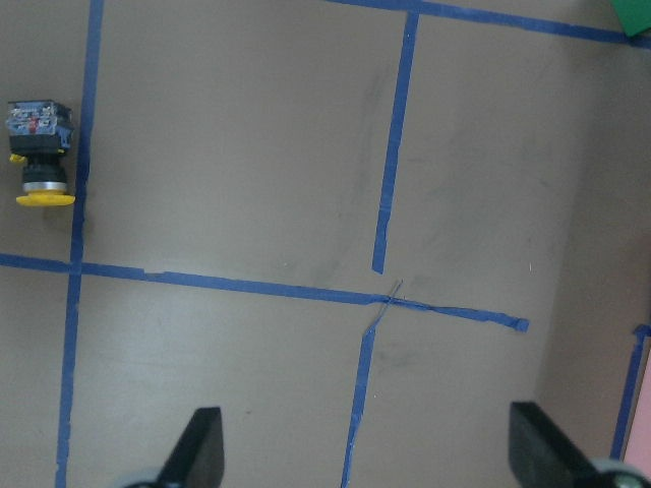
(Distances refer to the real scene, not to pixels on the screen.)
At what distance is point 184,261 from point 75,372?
0.13 meters

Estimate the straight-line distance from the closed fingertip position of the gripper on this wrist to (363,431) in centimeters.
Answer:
27.0

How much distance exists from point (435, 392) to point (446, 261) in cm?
11.5

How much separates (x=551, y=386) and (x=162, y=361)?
13.21 inches

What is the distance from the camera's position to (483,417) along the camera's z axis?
1.354 ft

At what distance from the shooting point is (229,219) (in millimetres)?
382

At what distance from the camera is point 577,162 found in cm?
39.0

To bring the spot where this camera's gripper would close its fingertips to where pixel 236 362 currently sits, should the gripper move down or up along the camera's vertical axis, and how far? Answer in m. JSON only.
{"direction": "down", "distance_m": 0.041}

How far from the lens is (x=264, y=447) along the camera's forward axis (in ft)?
1.33

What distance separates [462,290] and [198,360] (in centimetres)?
22.9

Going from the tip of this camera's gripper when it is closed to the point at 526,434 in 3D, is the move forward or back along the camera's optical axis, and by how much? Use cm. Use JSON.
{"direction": "back", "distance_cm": 2.8}

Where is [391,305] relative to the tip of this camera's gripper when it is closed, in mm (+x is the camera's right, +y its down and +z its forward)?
(42, -7, 237)

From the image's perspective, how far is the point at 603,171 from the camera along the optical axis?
39.2cm

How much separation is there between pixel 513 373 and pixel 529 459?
0.993 ft

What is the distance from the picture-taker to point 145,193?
377mm

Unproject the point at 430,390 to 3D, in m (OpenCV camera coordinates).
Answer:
(0.090, 0.126, 0.407)

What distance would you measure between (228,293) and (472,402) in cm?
23.0

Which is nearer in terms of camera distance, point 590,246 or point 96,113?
point 96,113

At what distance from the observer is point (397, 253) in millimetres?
392

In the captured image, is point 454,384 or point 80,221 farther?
point 454,384

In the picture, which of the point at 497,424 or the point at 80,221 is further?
the point at 497,424

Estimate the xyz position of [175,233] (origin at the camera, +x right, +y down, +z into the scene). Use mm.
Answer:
(-122, -10, 382)

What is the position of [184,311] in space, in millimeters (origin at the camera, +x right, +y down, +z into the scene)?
(-117, 55, 389)

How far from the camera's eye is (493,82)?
0.38 m

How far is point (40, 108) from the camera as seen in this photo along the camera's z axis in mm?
341
